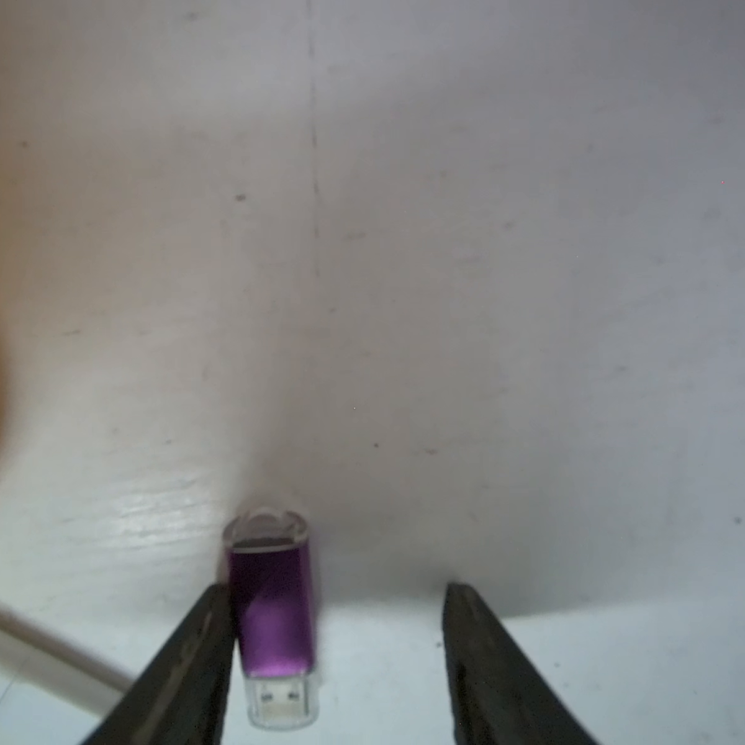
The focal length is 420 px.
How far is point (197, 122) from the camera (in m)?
0.07
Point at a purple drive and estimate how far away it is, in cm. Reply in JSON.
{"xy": [266, 536], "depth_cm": 8.6}
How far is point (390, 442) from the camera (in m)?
0.09
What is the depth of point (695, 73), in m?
0.07
